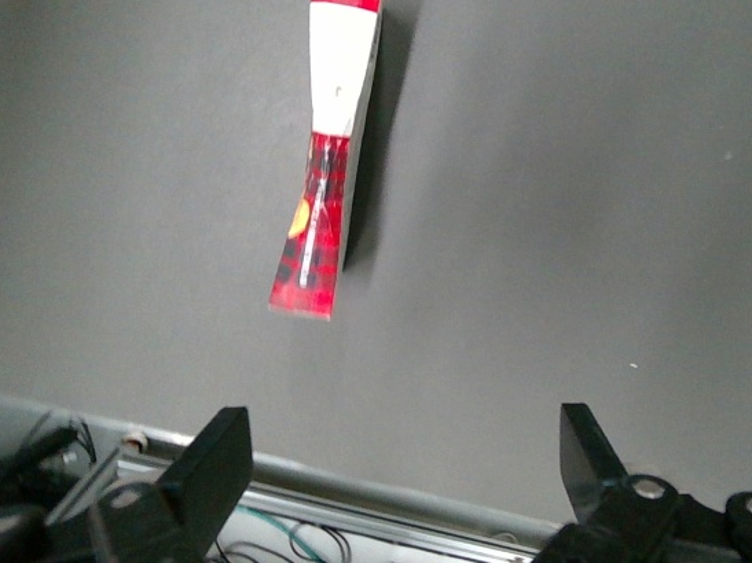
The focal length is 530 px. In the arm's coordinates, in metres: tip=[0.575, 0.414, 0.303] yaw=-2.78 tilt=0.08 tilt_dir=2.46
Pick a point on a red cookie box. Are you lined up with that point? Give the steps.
Red cookie box: pixel (325, 151)
Spot straight below the gripper: (409, 219)
Gap right in the picture ~ -0.050 m
Gap up in the picture ~ 0.066 m
Picture right, in the arm's axes = (cos(yaw), sin(yaw)) = (cos(-2.78), sin(-2.78)) = (-0.935, -0.354)
Picture up, in the arm's axes = (-sin(yaw), cos(yaw)) = (0.354, -0.935)
Move = gap right * picture right + gap up * picture up = -0.050 * (-0.935, -0.354) + 0.066 * (0.354, -0.935) = (0.070, -0.044) m
New position = tip + move = (0.575, 0.414) + (0.070, -0.044) = (0.645, 0.370) m
Length of the move = sqrt(0.070**2 + (-0.044)**2) = 0.083 m
Lined up (within 0.02 m)? 0.083 >= 0.02, so no
